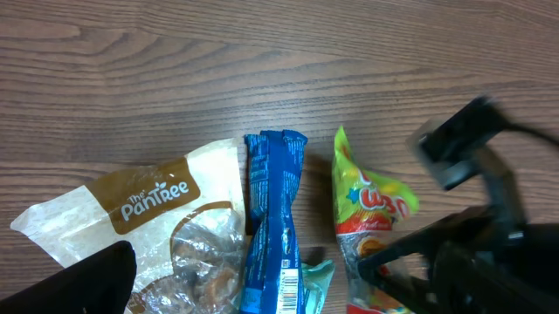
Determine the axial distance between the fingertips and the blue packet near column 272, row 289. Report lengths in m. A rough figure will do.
About 0.08 m.
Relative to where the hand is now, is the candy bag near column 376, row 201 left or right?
Right.
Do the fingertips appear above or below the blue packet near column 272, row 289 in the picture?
Above.
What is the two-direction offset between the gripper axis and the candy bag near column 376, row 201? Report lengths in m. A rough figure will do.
Right: 0.08 m, then down: 0.06 m.
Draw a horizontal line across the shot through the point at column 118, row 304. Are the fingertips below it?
No.
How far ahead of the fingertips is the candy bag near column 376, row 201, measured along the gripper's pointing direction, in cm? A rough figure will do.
About 12 cm.
